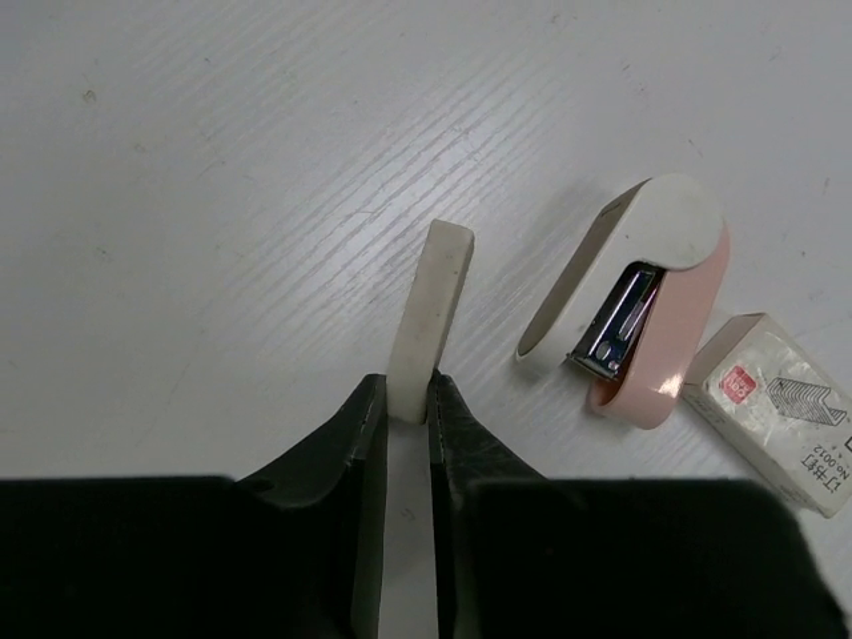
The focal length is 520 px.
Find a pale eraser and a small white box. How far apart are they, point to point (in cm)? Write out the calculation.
Pale eraser: at (447, 252), depth ≈ 15.0 cm
Small white box: at (752, 382), depth ≈ 14.6 cm
Gap in the image plane ≈ 9.4 cm
Depth gap = 15.0 − 14.6 = 0.4 cm
Distance = √(gap in the image plane² + depth gap²) = √(9.4² + 0.4²) = 9.4 cm
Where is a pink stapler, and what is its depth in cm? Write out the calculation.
Position in the image: (626, 312)
Opposite edges: (595, 375), (709, 195)
Apparent size = √((709 − 595)² + (375 − 195)²) = 213 px
Actual size ≈ 5.6 cm
Distance = focal length × actual size ÷ apparent size = 520 × 5.6 ÷ 213 = 13.7 cm
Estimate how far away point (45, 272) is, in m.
0.15
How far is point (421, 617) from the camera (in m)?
0.15
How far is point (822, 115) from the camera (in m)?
0.17
